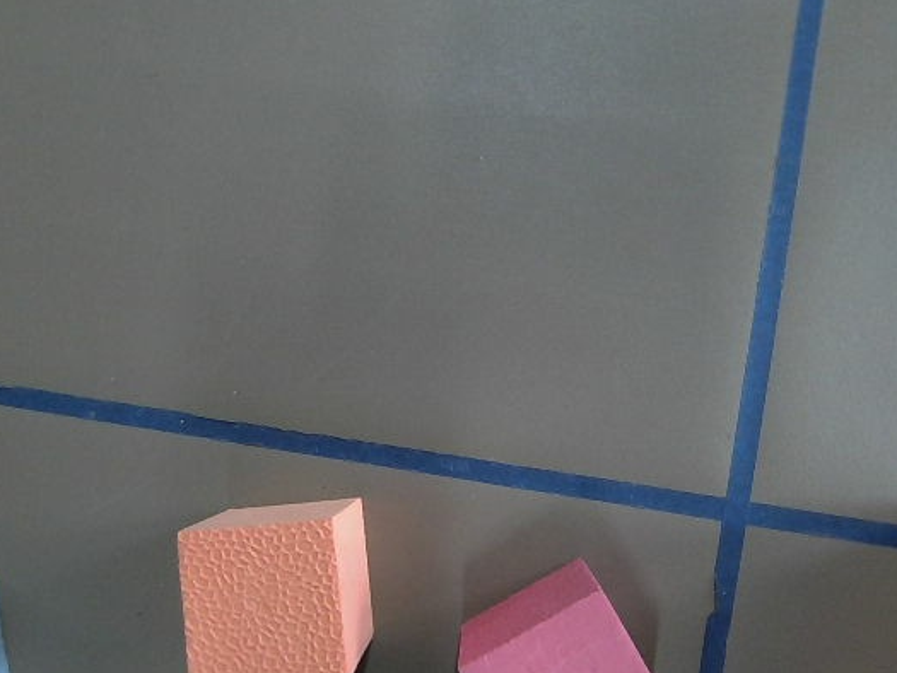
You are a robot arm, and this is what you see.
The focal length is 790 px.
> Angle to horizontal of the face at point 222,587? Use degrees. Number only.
1
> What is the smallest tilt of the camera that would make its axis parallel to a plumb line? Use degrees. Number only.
5
